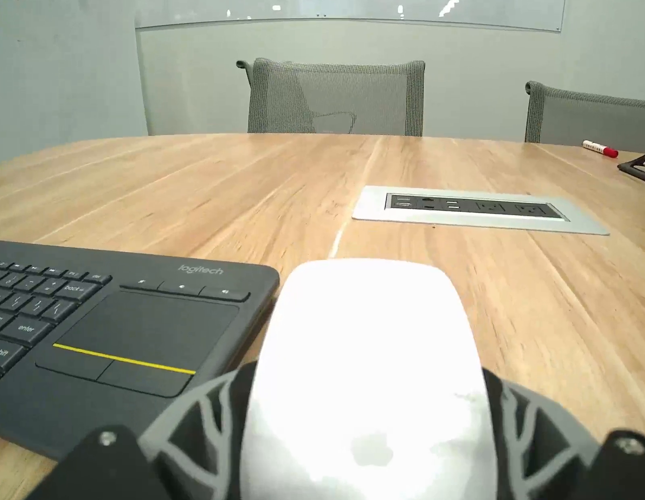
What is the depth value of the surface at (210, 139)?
35 inches.
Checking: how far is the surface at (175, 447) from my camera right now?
3 inches.
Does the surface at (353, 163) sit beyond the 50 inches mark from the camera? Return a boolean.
False
